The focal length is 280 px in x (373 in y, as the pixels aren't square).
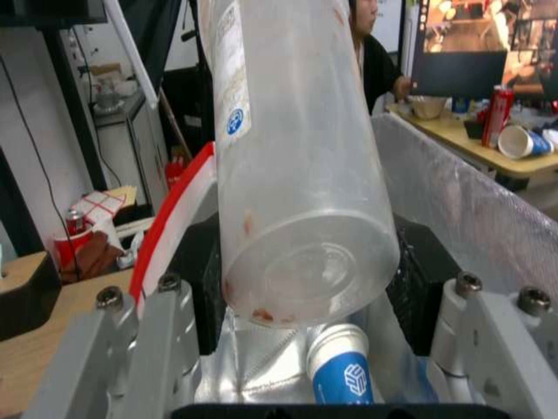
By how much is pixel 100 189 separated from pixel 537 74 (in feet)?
5.64

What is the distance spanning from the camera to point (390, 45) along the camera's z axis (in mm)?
2711

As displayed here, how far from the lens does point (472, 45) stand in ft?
3.43

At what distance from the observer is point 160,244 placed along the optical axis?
0.605ft

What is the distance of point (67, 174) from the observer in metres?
1.03

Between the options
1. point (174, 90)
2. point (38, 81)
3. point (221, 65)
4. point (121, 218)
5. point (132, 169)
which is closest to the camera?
point (221, 65)

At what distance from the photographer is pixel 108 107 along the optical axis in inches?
59.61

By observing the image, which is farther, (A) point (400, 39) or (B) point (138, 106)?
(A) point (400, 39)

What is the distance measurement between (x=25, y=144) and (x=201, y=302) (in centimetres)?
103.7

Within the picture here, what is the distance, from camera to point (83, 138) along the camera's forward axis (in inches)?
43.48

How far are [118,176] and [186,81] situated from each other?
99.1 centimetres

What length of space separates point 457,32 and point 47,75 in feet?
4.83

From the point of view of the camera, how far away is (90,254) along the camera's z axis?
93.6cm

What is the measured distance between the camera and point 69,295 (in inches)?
23.99

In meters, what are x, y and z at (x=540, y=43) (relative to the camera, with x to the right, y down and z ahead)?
(0.900, -0.436, 0.970)

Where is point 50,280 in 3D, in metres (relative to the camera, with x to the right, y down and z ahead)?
(-0.484, 0.109, 0.589)

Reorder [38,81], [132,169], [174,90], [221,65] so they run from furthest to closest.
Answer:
[174,90] → [132,169] → [38,81] → [221,65]

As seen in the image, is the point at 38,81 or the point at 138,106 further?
the point at 138,106

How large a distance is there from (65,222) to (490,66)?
1.61 meters

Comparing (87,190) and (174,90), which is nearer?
(87,190)

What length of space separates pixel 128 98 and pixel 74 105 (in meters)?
0.76

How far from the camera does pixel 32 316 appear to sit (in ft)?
1.78

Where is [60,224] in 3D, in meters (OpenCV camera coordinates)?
(-0.747, 0.035, 0.949)
